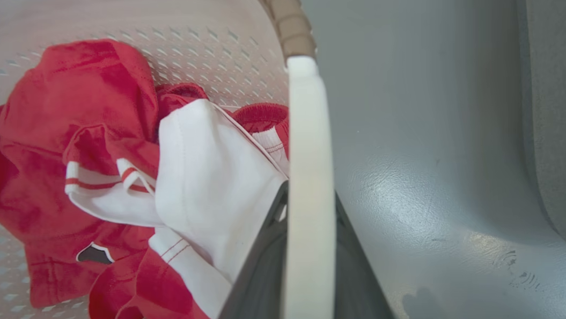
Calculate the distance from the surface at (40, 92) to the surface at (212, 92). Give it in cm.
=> 11.2 centimetres
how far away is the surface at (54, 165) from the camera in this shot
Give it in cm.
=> 18.8 centimetres
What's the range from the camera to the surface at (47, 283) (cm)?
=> 20.6 centimetres
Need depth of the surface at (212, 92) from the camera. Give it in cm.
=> 20.2 centimetres
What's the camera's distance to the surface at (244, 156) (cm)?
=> 16.7 centimetres
